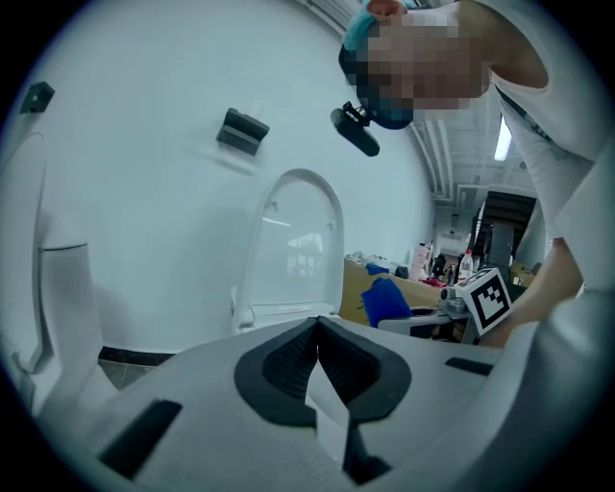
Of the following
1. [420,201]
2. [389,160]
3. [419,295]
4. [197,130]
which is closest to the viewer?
[197,130]

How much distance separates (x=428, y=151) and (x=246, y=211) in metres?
2.753

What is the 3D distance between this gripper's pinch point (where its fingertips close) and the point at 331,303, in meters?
0.504

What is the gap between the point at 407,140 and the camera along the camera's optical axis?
4.791 ft

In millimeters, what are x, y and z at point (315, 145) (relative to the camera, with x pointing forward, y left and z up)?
(681, -22, 536)

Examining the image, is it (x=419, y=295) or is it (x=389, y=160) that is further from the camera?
(x=389, y=160)

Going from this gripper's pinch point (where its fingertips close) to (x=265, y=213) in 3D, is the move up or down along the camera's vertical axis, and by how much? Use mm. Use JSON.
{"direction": "up", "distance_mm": 153}

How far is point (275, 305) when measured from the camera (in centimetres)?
44.5

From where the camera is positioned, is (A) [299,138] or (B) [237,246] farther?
(A) [299,138]

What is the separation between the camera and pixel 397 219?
1.474m

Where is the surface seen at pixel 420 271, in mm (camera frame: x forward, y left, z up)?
(865, -753, -172)

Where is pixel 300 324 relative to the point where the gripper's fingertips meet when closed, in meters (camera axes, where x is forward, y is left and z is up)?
(-0.014, 0.016, -0.002)

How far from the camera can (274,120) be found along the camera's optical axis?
1.723 ft

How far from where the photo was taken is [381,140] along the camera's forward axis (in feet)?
3.500

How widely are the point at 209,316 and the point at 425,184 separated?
11.008 feet

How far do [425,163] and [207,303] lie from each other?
132.32 inches

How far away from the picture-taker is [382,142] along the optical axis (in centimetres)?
107.9

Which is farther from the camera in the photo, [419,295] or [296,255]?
[419,295]

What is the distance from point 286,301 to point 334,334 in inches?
16.71

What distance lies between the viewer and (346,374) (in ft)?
0.231

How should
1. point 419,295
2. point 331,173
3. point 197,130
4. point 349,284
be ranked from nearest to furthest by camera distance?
point 197,130
point 419,295
point 331,173
point 349,284

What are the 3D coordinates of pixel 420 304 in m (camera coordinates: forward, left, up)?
(0.573, -0.518, -0.274)

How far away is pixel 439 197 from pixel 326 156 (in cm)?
357.6

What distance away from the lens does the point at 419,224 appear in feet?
7.019

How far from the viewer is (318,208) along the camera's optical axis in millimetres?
555

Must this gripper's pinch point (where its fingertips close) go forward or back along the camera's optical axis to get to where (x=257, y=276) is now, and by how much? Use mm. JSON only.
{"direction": "forward", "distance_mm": 303}

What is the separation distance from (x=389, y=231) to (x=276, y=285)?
52.43 inches
